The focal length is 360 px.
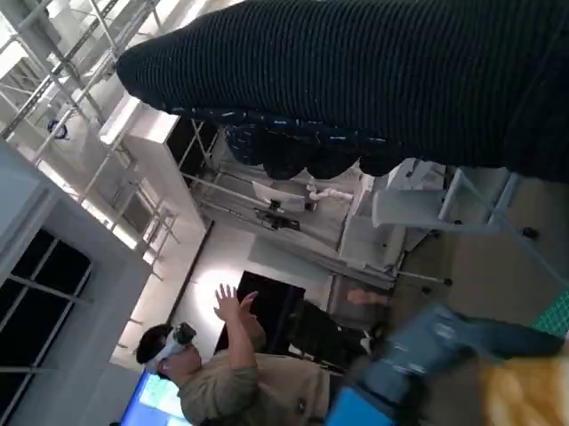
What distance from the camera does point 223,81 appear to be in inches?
3.57

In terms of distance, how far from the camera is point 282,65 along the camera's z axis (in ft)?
0.279

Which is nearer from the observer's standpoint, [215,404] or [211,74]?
[211,74]

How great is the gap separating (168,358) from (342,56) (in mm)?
1356

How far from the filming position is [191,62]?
92 mm

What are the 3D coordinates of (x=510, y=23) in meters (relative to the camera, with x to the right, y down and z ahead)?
(0.043, -0.035, 0.067)

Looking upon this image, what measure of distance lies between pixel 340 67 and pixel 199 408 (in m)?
1.236

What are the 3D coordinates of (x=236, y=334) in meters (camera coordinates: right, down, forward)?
(-0.153, 0.394, 1.149)

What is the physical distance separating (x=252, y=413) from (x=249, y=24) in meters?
1.233

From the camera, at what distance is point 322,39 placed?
82mm

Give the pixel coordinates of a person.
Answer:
(231, 373)

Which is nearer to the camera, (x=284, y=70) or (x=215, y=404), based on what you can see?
(x=284, y=70)

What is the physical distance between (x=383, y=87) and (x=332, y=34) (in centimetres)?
1.7

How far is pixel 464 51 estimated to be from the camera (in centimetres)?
7.1

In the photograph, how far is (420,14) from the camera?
7.5cm

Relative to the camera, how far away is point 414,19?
75 millimetres

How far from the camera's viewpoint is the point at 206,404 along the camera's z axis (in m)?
1.093
